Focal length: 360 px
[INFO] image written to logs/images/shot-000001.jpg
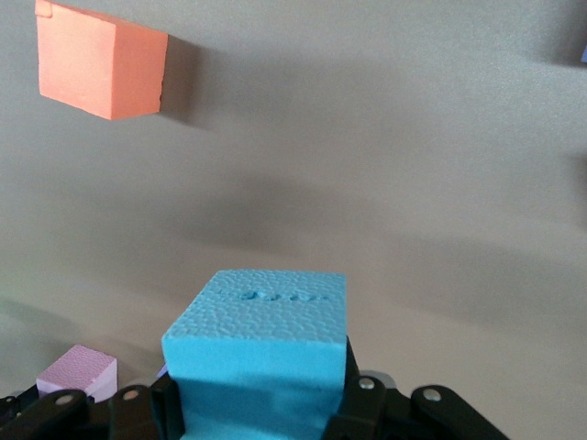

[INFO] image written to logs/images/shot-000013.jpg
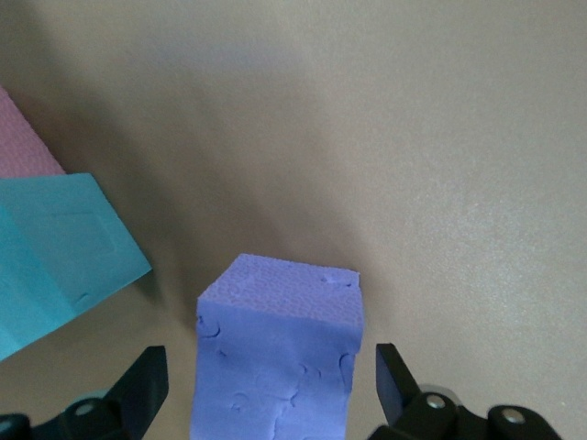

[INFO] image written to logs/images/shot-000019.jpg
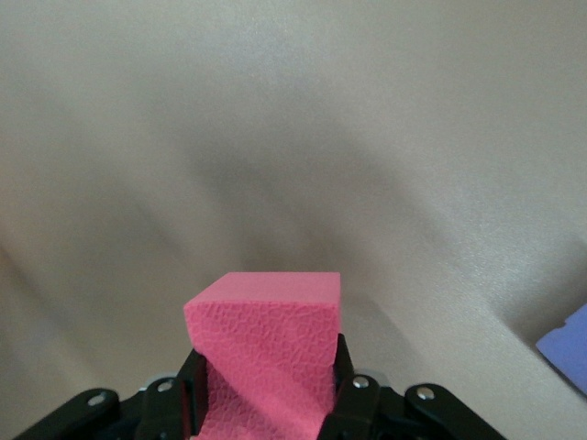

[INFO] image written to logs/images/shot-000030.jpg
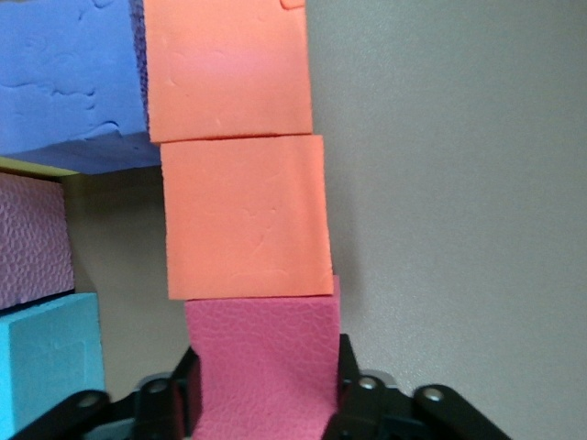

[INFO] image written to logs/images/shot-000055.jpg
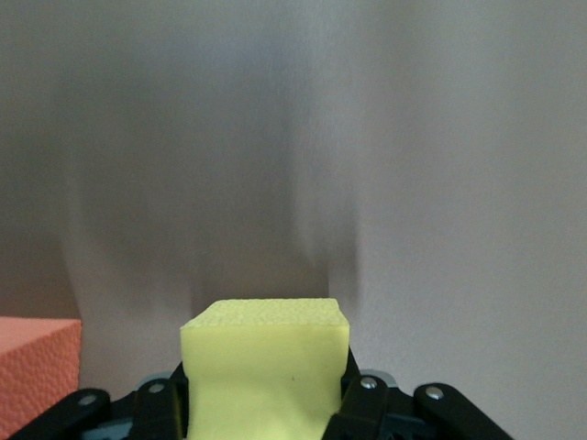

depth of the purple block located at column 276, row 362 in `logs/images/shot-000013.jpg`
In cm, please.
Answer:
It's about 12.7 cm away.
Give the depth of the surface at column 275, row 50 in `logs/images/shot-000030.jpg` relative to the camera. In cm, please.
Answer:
Maybe 13.0 cm.
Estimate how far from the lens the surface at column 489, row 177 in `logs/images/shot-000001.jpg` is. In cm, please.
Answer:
The depth is 25.4 cm.
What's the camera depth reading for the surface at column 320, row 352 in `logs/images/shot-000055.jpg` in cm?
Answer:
Around 12.2 cm.
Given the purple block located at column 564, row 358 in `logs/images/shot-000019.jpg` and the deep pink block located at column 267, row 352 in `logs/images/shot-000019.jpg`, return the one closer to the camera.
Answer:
The deep pink block sits closer.
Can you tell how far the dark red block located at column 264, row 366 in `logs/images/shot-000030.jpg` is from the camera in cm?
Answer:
Close to 13.2 cm.
